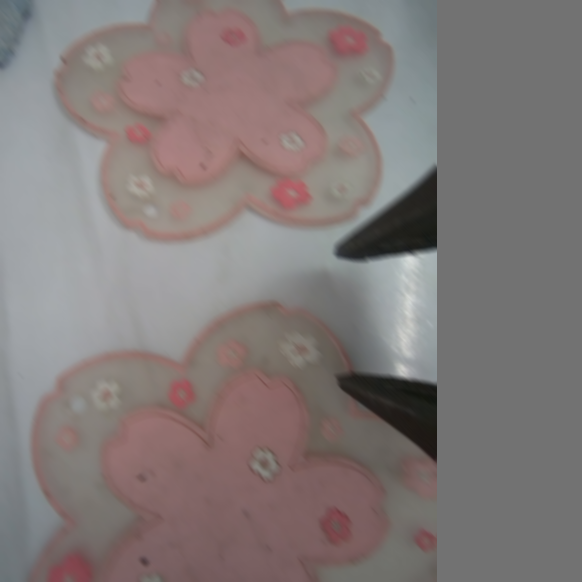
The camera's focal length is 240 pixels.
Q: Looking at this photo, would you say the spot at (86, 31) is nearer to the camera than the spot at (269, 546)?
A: No.
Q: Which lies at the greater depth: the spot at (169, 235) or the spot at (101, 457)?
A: The spot at (169, 235).
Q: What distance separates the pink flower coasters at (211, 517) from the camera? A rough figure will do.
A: 8 cm.
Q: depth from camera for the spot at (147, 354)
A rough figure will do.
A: 10 cm.
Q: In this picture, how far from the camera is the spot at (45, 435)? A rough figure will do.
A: 9 cm.
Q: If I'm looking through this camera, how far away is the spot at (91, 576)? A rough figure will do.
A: 8 cm.
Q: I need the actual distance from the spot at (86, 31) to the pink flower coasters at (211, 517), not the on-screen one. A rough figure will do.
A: 23 cm.
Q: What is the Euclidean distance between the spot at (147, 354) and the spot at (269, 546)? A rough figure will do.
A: 8 cm.
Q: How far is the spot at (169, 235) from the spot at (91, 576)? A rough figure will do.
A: 13 cm.
